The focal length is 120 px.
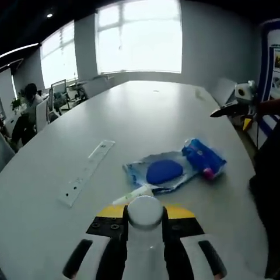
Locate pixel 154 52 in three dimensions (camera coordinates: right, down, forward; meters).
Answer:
(0.217, -1.552, 1.771)

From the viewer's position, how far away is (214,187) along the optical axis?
277 mm

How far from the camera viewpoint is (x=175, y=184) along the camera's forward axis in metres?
0.30

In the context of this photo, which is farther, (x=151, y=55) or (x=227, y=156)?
(x=151, y=55)

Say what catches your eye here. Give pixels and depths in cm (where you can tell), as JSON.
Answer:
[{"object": "ruler", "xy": [87, 172], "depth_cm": 37.0}, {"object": "tissue pack", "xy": [205, 157], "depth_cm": 31.1}, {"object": "bag", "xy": [137, 170], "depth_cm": 33.4}, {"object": "clear water bottle", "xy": [145, 219]}]

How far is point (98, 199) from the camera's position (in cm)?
28.9

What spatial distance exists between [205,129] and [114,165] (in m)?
0.41

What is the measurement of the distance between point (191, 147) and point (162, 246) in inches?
11.22

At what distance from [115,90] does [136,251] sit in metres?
1.31

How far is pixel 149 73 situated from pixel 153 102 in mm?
1525

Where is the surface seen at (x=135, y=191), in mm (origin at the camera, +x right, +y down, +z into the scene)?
(-11, 107, 243)

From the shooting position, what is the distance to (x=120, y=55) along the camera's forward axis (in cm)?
198.5

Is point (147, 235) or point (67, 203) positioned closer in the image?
point (147, 235)

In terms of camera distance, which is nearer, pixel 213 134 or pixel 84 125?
pixel 213 134

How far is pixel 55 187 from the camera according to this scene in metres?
0.32

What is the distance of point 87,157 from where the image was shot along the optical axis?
1.396ft

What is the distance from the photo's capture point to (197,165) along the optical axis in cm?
32.1

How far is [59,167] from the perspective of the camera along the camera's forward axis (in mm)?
400
